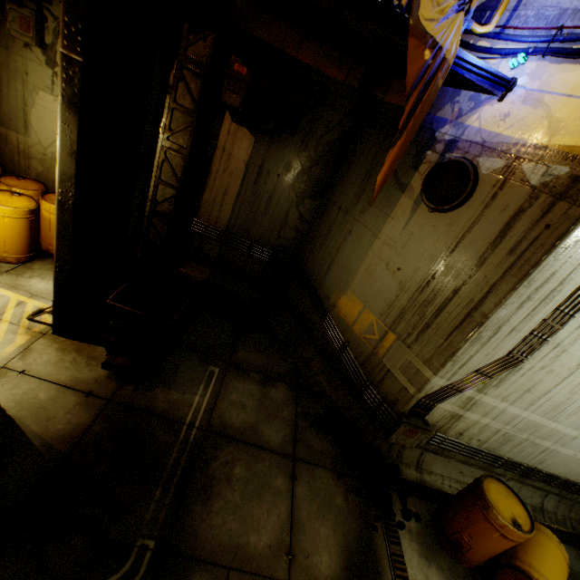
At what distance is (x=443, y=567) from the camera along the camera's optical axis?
169 inches

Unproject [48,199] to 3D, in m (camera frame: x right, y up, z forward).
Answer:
(-4.90, 1.83, 5.88)

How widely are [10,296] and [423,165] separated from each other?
7461mm

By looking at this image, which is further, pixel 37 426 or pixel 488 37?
pixel 488 37

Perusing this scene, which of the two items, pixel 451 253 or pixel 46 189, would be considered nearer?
pixel 451 253

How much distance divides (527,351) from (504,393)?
92cm

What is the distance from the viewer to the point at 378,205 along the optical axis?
5.53m

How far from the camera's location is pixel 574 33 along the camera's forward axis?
3402 mm

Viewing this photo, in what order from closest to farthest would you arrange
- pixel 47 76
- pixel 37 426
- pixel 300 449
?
1. pixel 37 426
2. pixel 300 449
3. pixel 47 76

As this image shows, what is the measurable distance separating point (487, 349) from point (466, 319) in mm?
549

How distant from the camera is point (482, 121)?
4.19 meters

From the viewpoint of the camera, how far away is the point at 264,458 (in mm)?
4547

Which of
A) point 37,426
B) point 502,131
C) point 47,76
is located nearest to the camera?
point 37,426

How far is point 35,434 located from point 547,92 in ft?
25.2

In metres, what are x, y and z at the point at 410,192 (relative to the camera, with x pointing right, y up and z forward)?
(2.08, 1.69, 5.03)

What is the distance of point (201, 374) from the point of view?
536 centimetres

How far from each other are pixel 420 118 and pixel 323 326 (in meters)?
4.22

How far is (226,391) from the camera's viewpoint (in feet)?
17.3

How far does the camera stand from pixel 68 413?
3951 mm

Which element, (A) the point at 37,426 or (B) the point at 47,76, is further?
(B) the point at 47,76

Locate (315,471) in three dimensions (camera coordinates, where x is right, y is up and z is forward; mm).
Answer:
(420, -2952, 4711)

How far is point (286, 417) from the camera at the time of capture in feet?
17.5

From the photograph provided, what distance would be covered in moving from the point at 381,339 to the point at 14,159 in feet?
29.7
